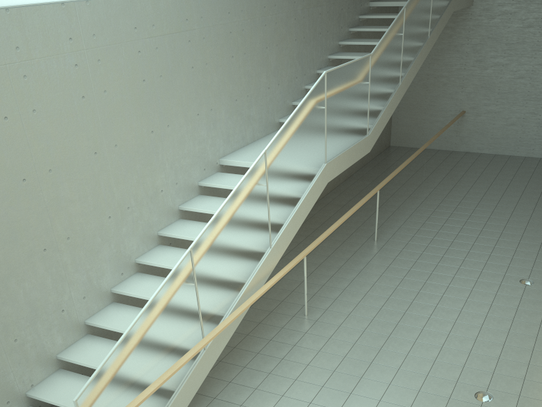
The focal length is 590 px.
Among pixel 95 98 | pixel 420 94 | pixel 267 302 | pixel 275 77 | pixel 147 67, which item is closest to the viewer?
pixel 95 98

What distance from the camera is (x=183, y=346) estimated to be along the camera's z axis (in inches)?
212

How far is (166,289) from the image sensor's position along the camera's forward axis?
16.8 ft

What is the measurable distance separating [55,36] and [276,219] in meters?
2.62

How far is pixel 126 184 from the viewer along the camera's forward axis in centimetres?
698

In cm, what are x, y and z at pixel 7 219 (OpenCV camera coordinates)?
(-233, 16, 558)

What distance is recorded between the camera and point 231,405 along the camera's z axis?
5850 millimetres

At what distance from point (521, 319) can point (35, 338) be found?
563 centimetres

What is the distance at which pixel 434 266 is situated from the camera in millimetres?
8857

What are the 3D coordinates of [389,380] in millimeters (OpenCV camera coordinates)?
(1276, 1824, 6148)

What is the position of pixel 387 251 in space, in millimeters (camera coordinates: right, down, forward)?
(1809, 718, 9458)

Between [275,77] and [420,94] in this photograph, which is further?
[420,94]

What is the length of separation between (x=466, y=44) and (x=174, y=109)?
338 inches

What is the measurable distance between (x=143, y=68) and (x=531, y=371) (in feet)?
17.4

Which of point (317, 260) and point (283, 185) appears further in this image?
point (317, 260)

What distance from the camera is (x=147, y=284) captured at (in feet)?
22.4

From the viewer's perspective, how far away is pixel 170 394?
207 inches

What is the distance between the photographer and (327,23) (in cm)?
1135

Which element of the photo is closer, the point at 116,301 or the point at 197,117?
the point at 116,301

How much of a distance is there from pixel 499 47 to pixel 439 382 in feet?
31.7

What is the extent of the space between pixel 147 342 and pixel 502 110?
11.4 metres

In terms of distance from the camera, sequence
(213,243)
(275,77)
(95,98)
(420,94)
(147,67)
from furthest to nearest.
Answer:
(420,94) > (275,77) > (147,67) > (95,98) > (213,243)

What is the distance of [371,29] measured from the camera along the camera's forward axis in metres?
12.1
